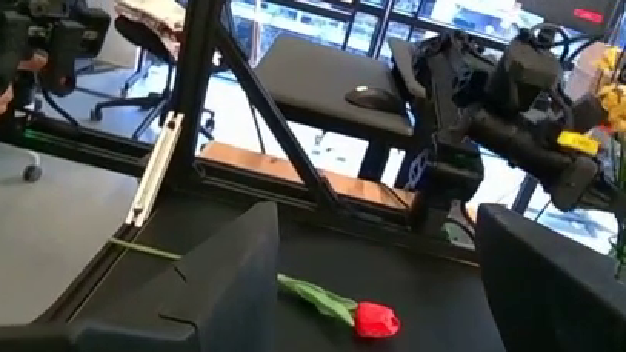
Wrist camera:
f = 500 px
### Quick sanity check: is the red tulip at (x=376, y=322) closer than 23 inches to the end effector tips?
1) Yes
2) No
1

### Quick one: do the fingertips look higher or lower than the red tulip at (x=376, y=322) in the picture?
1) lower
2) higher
2

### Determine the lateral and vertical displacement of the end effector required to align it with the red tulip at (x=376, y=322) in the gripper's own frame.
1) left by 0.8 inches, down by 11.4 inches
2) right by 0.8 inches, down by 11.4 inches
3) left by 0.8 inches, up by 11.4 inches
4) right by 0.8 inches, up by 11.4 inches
2

